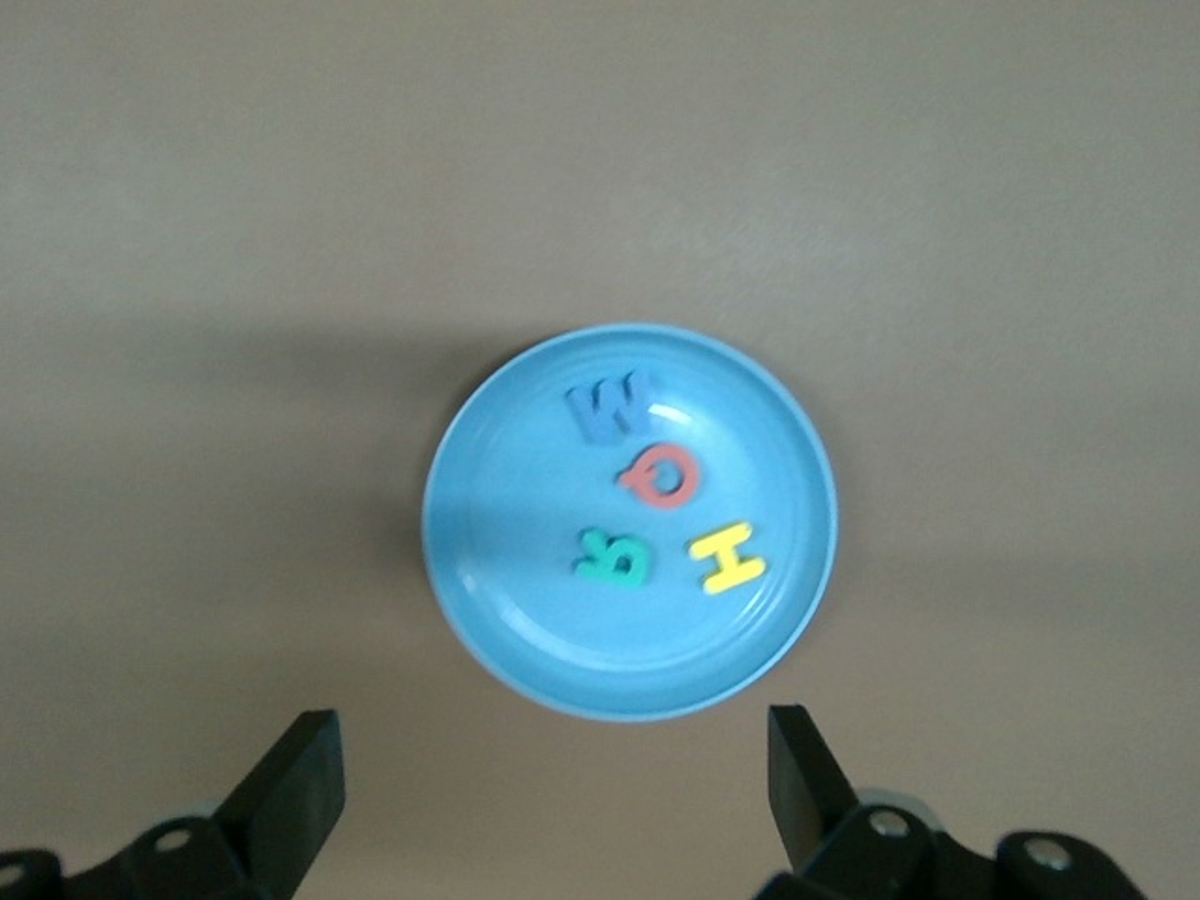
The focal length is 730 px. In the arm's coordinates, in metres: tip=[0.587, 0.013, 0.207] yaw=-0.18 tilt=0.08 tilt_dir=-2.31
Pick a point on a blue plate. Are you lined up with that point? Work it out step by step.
Blue plate: at (630, 524)
Going straight down, the gripper lands at: (595, 498)
Offset right in the image: about 0.019 m
Offset up in the image: about -0.014 m
Image right, in the arm's axes = (cos(yaw), sin(yaw)) = (cos(-0.18), sin(-0.18)) = (0.984, -0.179)
Image up, in the arm's axes = (-sin(yaw), cos(yaw)) = (0.179, 0.984)
Move = offset right * image right + offset up * image up = 0.019 * (0.984, -0.179) + (-0.014) * (0.179, 0.984) = (0.016, -0.017) m
Target = tip + move = (0.587, 0.013) + (0.016, -0.017) = (0.603, -0.004) m
Distance to move = sqrt(0.016^2 + (-0.017)^2) = 0.023 m
Lined up (within 0.02 m)? 0.023 >= 0.02, so no
